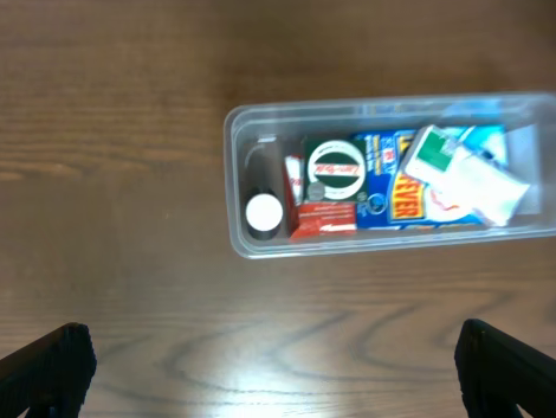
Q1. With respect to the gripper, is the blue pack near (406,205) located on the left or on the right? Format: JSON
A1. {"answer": "right"}

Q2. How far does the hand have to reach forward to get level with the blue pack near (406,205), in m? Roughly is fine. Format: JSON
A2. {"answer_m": 0.29}

